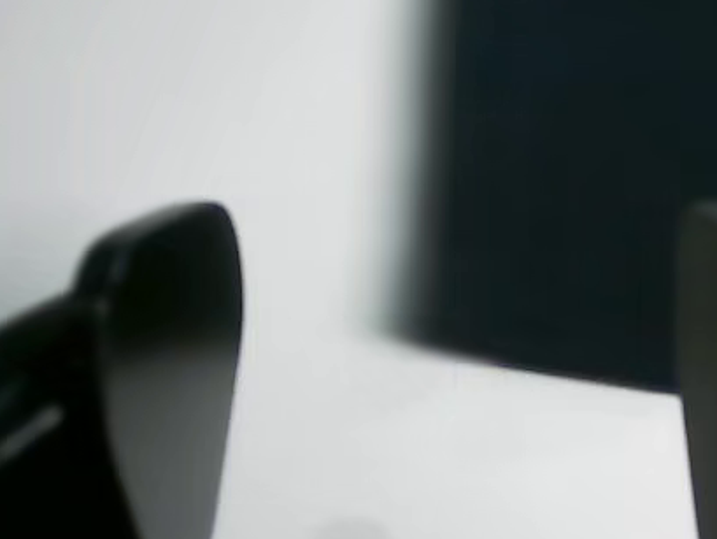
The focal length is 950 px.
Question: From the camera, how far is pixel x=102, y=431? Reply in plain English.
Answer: The camera sees pixel x=102, y=431 at a depth of 3.3 in.

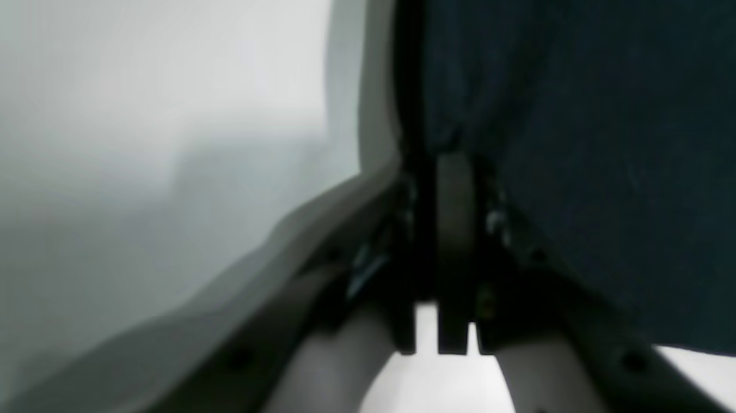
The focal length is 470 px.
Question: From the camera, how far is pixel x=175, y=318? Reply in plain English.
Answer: The camera sees pixel x=175, y=318 at a depth of 4.3 in.

